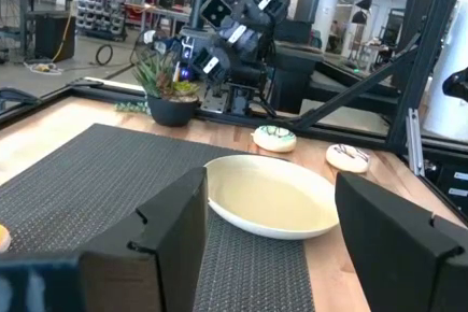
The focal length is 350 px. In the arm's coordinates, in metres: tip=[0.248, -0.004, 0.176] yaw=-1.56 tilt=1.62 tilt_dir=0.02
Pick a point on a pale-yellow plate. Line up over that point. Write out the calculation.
Pale-yellow plate: pixel (273, 195)
Where the gripper would land: below the image
Error right in the image ≈ 0.053 m
Error up in the image ≈ 0.295 m
Image right, in the arm's axes = (cos(yaw), sin(yaw)) = (cos(-1.56), sin(-1.56)) = (0.011, -1.000)
Image up, in the arm's axes = (-sin(yaw), cos(yaw)) = (1.000, 0.011)
Move = error right × image right + error up × image up = 0.053 × (0.011, -1.000) + 0.295 × (1.000, 0.011) = (0.296, -0.050) m
New position = tip + move = (0.248, -0.004) + (0.296, -0.050) = (0.544, -0.054) m
Length of the move = √(0.296² + (-0.050)²) = 0.300 m
Already lined up (within 0.02 m)? 0.300 ≥ 0.02, so no
